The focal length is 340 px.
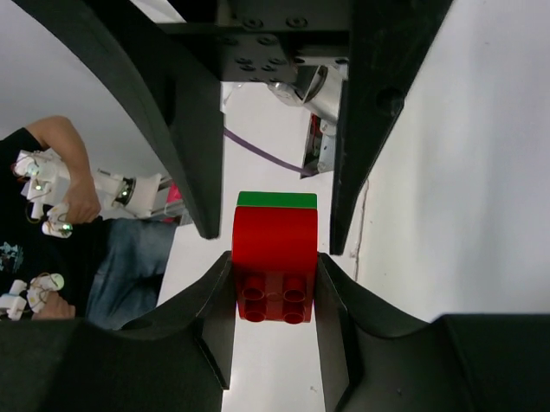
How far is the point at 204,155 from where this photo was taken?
15.4cm

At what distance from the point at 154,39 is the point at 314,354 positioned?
0.392 meters

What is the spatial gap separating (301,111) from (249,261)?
0.517 meters

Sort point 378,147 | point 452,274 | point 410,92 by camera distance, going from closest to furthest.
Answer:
point 378,147 → point 452,274 → point 410,92

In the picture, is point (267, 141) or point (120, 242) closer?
point (267, 141)

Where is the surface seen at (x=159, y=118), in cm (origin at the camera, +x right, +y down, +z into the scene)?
(-4.1, -3.2, 12.3)

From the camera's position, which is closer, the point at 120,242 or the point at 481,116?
the point at 481,116

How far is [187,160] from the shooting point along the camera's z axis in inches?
5.47

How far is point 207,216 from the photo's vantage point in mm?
161

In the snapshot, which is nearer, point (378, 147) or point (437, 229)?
point (378, 147)

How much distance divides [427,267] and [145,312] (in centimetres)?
82.4

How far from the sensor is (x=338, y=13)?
106mm

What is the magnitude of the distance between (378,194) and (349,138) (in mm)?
323

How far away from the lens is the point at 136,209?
104.5 centimetres

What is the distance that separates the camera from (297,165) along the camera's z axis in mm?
564

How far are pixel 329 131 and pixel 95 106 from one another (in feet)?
3.953

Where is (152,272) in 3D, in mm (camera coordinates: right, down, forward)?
(-366, 197, 1015)

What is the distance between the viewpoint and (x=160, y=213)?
0.972 metres

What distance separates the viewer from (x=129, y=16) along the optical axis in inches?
4.01

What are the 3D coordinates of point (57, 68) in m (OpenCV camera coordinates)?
(-0.746, -0.471, 1.178)

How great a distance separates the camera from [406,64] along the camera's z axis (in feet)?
0.300

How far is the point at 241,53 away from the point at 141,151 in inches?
65.79

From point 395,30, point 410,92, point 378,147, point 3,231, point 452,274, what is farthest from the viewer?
point 3,231
